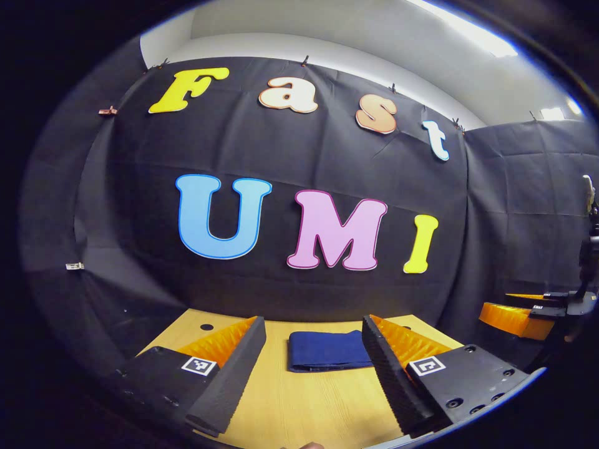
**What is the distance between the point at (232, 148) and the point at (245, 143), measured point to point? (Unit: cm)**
Approximately 5.3 centimeters

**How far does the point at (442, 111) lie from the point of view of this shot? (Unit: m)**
Approximately 0.864 meters

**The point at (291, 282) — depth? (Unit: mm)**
Approximately 748 millimeters

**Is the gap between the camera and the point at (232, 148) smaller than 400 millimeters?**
No

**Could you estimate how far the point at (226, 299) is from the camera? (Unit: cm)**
Approximately 73.2 centimeters

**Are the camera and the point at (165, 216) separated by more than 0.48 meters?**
Yes

